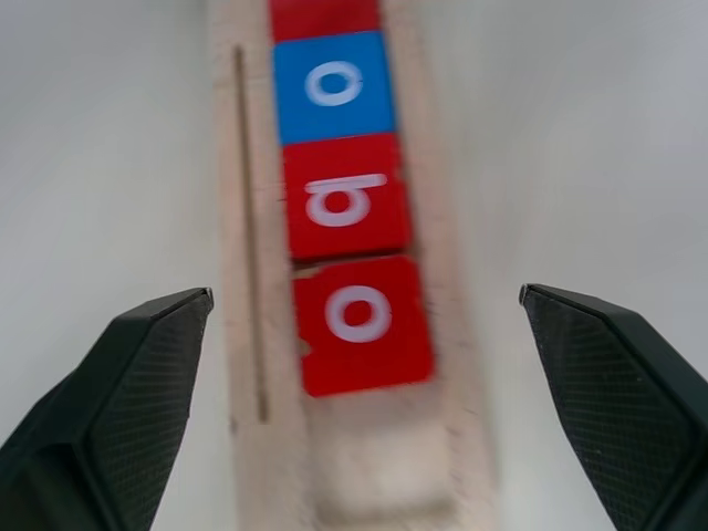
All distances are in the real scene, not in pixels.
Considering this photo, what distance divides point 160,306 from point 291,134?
0.183 ft

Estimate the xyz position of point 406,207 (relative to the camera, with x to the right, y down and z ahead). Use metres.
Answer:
(0.015, -0.015, 0.114)

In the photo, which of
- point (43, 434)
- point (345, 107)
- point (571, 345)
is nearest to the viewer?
point (43, 434)

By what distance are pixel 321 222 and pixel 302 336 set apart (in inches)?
1.10

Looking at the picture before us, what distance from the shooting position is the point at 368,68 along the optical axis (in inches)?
4.57

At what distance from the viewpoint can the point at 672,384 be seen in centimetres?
6.1

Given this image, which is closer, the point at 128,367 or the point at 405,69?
the point at 128,367

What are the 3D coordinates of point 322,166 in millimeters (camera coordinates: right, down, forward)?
(-7, -25, 111)

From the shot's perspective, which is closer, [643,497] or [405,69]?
[643,497]

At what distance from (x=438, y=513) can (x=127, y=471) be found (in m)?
0.07

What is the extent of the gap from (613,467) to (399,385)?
0.04 metres

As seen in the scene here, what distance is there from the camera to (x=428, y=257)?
11.3 centimetres

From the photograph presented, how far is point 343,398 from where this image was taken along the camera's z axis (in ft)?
0.35

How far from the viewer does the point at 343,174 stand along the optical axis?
0.360 feet

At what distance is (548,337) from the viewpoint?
9.2 centimetres

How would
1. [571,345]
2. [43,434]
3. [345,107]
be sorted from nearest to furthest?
[43,434] → [571,345] → [345,107]

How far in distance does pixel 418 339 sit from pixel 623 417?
0.04 metres

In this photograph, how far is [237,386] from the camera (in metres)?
0.10

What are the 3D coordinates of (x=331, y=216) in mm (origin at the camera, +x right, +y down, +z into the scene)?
(-4, -12, 108)

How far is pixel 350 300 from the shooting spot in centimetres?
10.3

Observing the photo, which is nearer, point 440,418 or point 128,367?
point 128,367

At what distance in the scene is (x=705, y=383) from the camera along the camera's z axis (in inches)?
2.40

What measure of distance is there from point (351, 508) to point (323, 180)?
7.9cm
